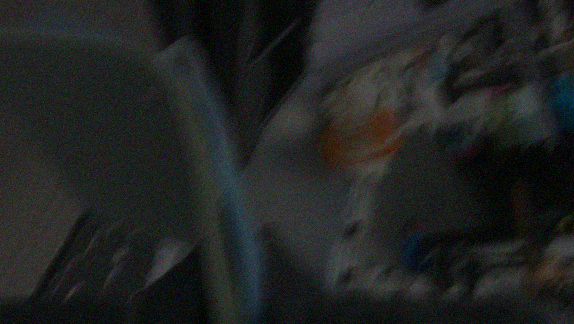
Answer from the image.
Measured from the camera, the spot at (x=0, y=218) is 0.388m away.
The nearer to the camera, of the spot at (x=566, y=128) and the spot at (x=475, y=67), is the spot at (x=475, y=67).
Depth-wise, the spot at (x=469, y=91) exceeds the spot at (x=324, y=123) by 0.529m.
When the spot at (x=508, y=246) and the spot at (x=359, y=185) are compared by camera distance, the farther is the spot at (x=508, y=246).
